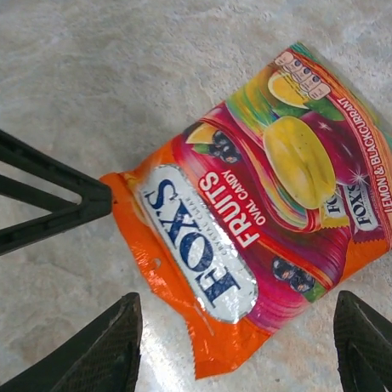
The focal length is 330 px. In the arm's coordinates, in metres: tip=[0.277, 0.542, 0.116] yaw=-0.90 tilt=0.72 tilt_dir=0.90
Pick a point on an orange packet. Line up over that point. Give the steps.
Orange packet: at (270, 213)
Spot straight below the gripper: (269, 293)
Gap right in the picture ≈ 0.002 m
Gap up in the picture ≈ 0.041 m
Picture right, in the arm's axes = (cos(yaw), sin(yaw)) = (cos(-0.90), sin(-0.90)) = (0.622, -0.783)
Picture up, in the arm's axes = (-sin(yaw), cos(yaw)) = (0.783, 0.622)
Move = gap right × picture right + gap up × picture up = 0.002 × (0.622, -0.783) + 0.041 × (0.783, 0.622) = (0.033, 0.024) m
New position = tip + move = (0.277, 0.542) + (0.033, 0.024) = (0.310, 0.566) m
Length of the move = √(0.033² + 0.024²) = 0.041 m
Lined up to begin with (within 0.02 m)? 0.041 ≥ 0.02, so no
